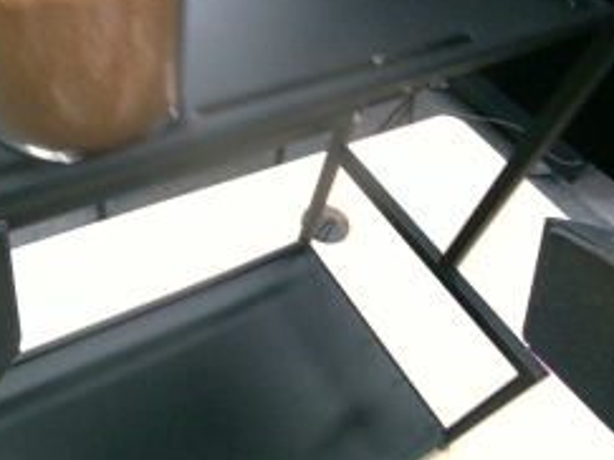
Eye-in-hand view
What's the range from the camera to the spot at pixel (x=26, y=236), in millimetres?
443 mm
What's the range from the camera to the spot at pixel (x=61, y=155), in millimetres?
150 mm
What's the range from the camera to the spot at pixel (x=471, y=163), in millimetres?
626 mm
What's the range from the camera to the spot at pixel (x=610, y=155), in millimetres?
849 mm
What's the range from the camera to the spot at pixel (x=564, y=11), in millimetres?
251 mm
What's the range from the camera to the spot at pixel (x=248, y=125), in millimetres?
171 mm
